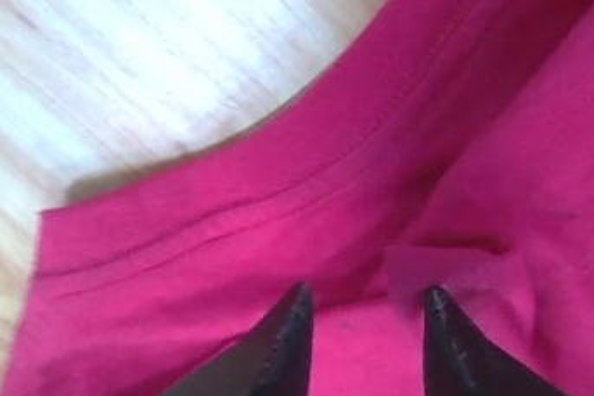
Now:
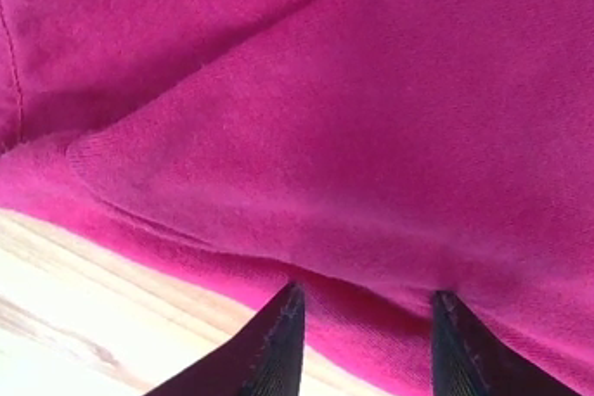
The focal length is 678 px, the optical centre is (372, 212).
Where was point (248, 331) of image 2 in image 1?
on the gripper
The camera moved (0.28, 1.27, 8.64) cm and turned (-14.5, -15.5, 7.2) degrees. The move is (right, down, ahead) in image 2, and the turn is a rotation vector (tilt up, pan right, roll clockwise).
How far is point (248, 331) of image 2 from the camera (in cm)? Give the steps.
Match in image 1: it moves with the camera, so can't triangulate
Depth ≈ 11.4 cm
